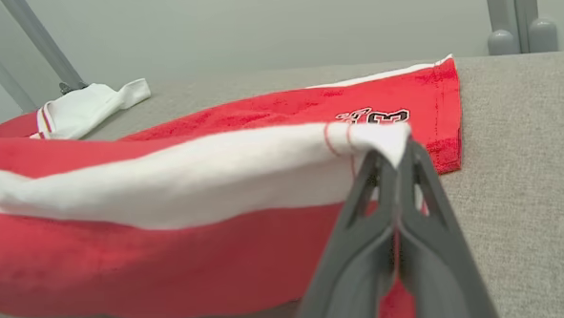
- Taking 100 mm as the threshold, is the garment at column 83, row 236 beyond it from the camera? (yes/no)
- Yes
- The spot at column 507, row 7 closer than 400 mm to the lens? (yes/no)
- No
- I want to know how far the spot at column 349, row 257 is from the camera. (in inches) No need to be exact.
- 3 in
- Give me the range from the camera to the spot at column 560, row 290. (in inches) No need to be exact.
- 7 in
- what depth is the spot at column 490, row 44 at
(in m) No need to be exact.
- 0.61 m
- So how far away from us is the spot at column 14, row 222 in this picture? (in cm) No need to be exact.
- 18 cm
